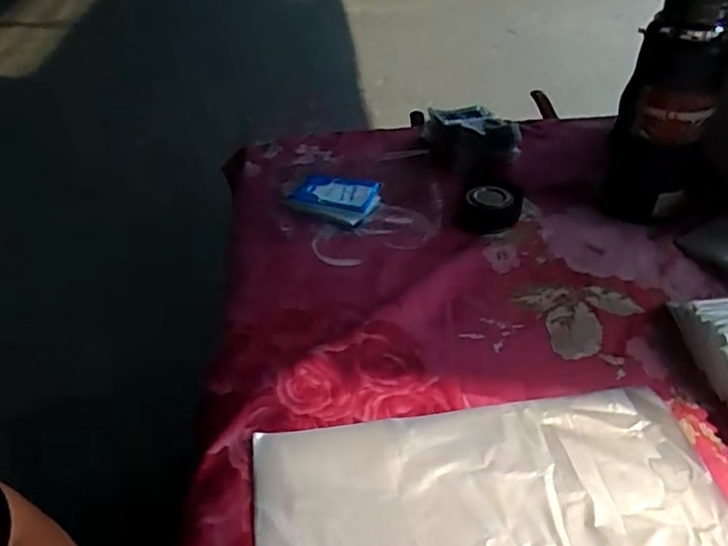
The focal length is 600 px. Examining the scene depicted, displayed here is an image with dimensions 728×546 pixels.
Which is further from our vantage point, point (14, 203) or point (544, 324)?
point (14, 203)

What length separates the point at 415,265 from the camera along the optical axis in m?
0.58

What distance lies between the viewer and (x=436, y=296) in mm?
547

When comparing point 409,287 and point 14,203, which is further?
point 14,203

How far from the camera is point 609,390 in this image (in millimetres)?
465

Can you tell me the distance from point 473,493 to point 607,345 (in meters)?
0.19

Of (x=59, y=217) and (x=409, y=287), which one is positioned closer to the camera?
(x=409, y=287)

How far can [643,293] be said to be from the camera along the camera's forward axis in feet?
1.81

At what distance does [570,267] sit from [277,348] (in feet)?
0.95

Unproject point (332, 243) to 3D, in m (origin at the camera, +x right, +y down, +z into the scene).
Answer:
(-0.032, -0.031, 0.618)

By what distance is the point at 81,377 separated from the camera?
1.01 m

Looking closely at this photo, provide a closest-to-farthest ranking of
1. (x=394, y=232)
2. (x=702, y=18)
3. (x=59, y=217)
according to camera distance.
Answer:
(x=702, y=18), (x=394, y=232), (x=59, y=217)

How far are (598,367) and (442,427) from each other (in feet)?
0.48

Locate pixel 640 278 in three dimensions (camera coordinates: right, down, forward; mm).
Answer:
(260, 5, 563)

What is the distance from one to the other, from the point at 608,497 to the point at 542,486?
43mm

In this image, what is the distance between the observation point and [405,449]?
0.43 metres

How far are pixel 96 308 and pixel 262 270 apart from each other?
1.892 ft

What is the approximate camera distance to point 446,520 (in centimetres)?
39.0

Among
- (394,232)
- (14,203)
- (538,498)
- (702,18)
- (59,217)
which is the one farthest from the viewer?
(14,203)

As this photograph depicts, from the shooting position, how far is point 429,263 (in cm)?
58.1

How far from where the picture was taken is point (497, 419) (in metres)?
0.45

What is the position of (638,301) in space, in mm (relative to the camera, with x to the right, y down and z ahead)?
(248, 26, 542)

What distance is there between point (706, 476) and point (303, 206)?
44.7 cm
